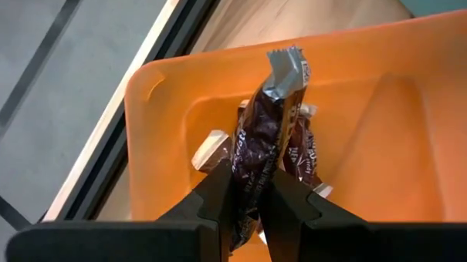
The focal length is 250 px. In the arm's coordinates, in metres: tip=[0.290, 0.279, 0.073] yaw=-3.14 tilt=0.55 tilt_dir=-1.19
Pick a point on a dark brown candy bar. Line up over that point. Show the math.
Dark brown candy bar: pixel (262, 135)
Where the gripper would land: (245, 169)
Error right in the picture: about 0.010 m
Error up in the picture: about 0.011 m
Picture right, in the arm's axes = (cos(yaw), sin(yaw)) = (cos(-3.14), sin(-3.14)) = (-1.000, -0.002)
Picture up, in the arm's axes = (-sin(yaw), cos(yaw)) = (0.002, -1.000)
Move = error right * picture right + error up * picture up = 0.010 * (-1.000, -0.002) + 0.011 * (0.002, -1.000) = (-0.010, -0.011) m
Target = tip + move = (0.290, 0.279) + (-0.010, -0.011) = (0.280, 0.268) m
Length of the move = sqrt((-0.010)^2 + (-0.011)^2) = 0.015 m
Lined up to begin with (within 0.02 m)? 0.015 < 0.02, so yes
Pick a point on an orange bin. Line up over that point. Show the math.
Orange bin: pixel (167, 100)
Where the gripper would land: (245, 169)
Error right in the picture: about -0.058 m
Error up in the picture: about 0.045 m
Picture right, in the arm's axes = (cos(yaw), sin(yaw)) = (cos(-3.14), sin(-3.14)) = (-1.000, -0.002)
Picture up, in the arm's axes = (-sin(yaw), cos(yaw)) = (0.002, -1.000)
Move = error right * picture right + error up * picture up = -0.058 * (-1.000, -0.002) + 0.045 * (0.002, -1.000) = (0.058, -0.045) m
Target = tip + move = (0.290, 0.279) + (0.058, -0.045) = (0.348, 0.234) m
Length of the move = sqrt(0.058^2 + (-0.045)^2) = 0.073 m
Lined up to begin with (within 0.02 m)? 0.073 >= 0.02, so no
